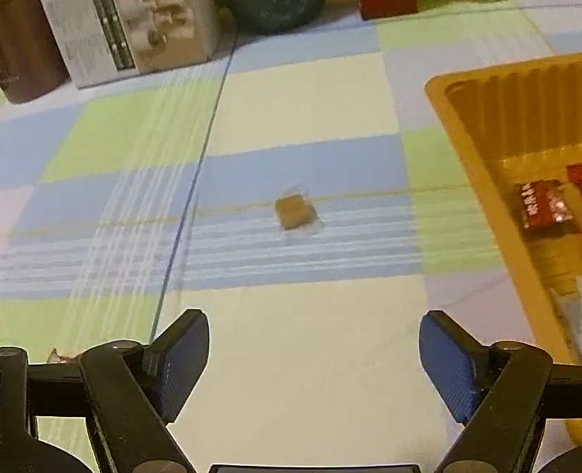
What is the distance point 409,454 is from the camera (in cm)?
24.4

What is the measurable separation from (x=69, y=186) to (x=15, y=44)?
0.269 meters

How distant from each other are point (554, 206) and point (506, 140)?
0.073 m

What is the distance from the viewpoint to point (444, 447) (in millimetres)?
242

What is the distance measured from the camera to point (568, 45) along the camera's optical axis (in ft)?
1.507

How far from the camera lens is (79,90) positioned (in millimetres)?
622

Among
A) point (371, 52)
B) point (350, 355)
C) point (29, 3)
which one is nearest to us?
point (350, 355)

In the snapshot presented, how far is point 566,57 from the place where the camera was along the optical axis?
0.334 metres

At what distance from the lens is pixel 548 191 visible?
0.318m

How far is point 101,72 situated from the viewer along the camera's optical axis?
1.988 ft

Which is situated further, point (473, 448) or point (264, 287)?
point (264, 287)

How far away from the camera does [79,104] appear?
593 mm

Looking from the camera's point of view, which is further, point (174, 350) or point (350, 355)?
point (350, 355)

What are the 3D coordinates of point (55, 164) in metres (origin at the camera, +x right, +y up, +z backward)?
(-0.246, 0.071, -0.513)

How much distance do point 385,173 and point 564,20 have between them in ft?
1.027

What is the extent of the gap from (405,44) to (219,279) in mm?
327

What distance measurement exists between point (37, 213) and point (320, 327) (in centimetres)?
30.3

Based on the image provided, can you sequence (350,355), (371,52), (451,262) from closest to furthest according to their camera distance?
1. (350,355)
2. (451,262)
3. (371,52)

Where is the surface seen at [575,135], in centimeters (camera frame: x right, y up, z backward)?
(21.6, 7.4, -35.7)

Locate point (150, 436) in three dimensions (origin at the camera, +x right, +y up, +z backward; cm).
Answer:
(-1.9, -2.8, -6.8)

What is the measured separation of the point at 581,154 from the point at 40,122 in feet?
1.908

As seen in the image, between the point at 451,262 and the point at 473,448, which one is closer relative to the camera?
the point at 473,448

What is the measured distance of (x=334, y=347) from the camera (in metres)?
0.300
